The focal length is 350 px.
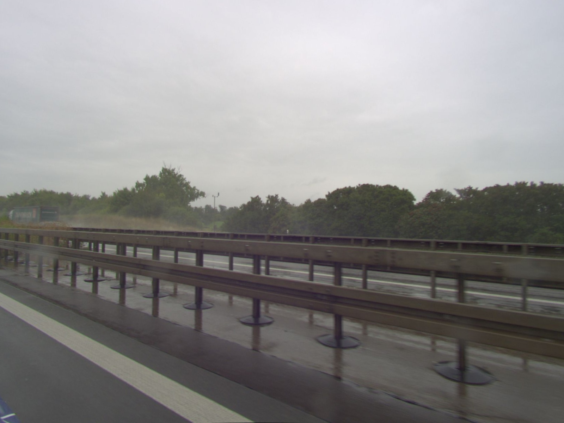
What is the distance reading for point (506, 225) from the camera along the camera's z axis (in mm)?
23325

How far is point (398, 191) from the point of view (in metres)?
30.0

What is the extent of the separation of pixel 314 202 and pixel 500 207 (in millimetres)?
14927

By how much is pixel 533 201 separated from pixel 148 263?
73.9 ft

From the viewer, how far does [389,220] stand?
2847cm

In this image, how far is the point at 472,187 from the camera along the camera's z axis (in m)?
26.3

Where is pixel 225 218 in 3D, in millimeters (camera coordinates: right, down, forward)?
(-6333, 738, 38981)

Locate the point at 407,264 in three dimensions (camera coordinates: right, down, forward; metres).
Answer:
(1.24, 0.51, 3.59)

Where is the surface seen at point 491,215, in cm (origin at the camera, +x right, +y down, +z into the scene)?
(1478, 30, 2597)

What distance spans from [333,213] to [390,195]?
196 inches

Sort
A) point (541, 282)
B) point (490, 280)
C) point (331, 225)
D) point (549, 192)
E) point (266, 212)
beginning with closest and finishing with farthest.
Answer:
point (541, 282) < point (490, 280) < point (549, 192) < point (331, 225) < point (266, 212)

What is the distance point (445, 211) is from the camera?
2622 cm

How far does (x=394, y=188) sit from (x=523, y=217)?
375 inches

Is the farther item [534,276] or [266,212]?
[266,212]

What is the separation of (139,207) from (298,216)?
41553 millimetres

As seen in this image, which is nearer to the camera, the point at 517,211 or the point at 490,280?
the point at 490,280

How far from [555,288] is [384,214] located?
85.8 feet

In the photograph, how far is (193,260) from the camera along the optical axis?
1362cm

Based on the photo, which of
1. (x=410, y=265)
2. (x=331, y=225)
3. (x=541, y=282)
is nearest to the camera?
(x=541, y=282)

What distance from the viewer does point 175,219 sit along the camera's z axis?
58503mm

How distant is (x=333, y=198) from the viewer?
31.0 meters

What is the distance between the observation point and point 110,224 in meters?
59.6

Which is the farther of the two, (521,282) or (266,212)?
(266,212)
